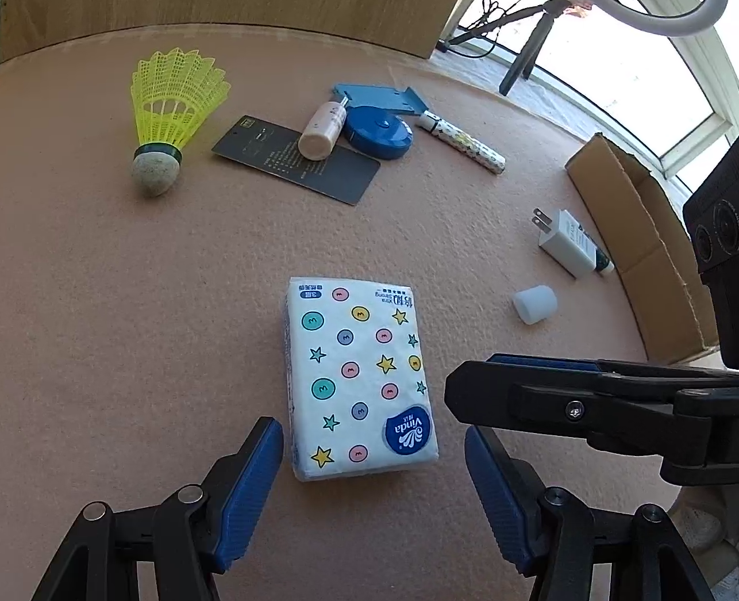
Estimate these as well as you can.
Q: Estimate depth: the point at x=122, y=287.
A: Estimated at 13.2 centimeters.
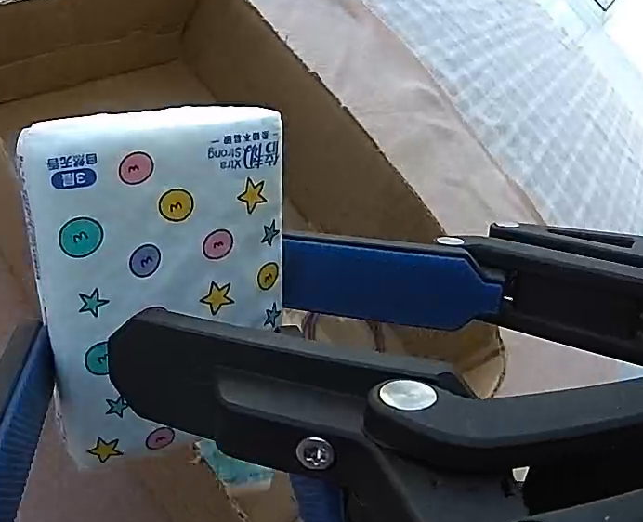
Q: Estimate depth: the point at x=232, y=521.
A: Estimated at 16.6 centimeters.
